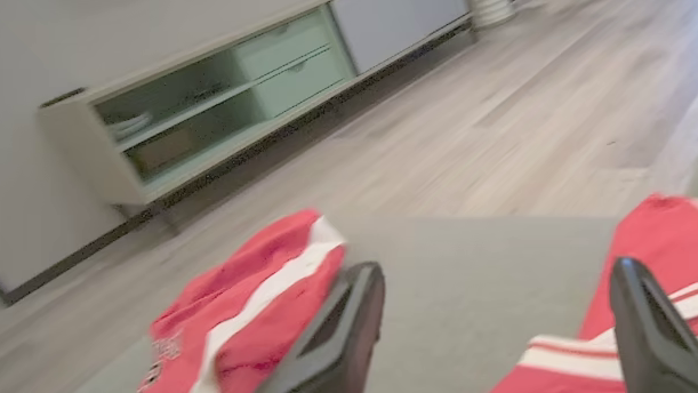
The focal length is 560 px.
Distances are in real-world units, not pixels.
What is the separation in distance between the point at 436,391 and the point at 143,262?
179.5 centimetres

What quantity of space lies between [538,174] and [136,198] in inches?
51.87

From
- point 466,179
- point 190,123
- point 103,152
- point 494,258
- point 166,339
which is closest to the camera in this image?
point 494,258

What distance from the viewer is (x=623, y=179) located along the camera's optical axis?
116.7 centimetres

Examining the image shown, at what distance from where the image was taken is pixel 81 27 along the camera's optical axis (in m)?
2.24

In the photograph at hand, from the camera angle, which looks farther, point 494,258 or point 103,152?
point 103,152

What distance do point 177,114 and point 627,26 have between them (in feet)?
5.87

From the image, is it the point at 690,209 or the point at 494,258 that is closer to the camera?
the point at 690,209

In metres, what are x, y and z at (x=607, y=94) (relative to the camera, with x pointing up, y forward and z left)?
(0.328, 1.658, -0.798)

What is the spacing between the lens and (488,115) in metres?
1.93

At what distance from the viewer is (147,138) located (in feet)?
7.35

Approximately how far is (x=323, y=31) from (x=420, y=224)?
201.4 centimetres

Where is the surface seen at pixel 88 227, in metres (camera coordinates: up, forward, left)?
(-0.117, 2.241, 0.892)

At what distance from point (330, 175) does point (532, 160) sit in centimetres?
78.3

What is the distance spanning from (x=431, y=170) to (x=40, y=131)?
133.1 centimetres

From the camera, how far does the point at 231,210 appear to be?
2.10 m

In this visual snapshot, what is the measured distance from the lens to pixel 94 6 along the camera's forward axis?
225.9 centimetres

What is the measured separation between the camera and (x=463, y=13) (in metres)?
2.98

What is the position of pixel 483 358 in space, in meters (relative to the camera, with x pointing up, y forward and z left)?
(-0.094, 0.314, -0.076)

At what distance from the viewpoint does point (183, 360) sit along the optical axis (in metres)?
0.44

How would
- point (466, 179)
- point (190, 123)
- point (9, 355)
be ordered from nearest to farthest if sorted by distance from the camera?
1. point (466, 179)
2. point (9, 355)
3. point (190, 123)

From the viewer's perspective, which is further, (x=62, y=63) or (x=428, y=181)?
(x=62, y=63)

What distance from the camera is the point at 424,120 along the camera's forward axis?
216.9cm
